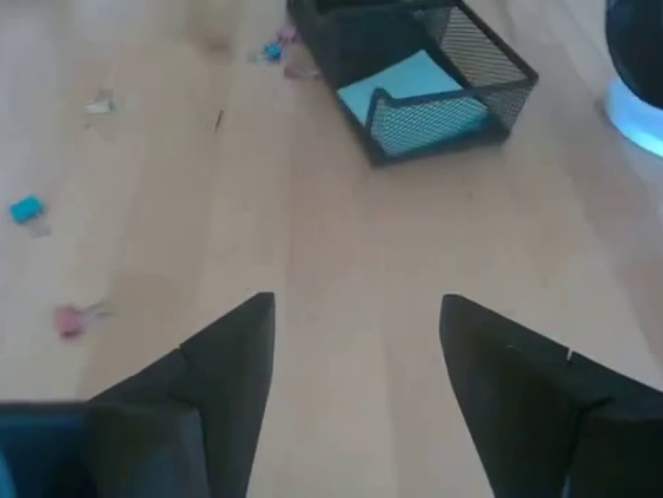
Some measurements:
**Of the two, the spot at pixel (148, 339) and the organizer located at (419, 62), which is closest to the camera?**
The spot at pixel (148, 339).

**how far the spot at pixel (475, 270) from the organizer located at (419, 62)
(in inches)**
Approximately 7in.

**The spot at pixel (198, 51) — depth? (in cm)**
Approximately 35cm.

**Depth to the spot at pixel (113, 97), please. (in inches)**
Approximately 12in.

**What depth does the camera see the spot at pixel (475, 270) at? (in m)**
Approximately 0.26m.

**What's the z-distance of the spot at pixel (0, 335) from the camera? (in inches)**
Approximately 8in.

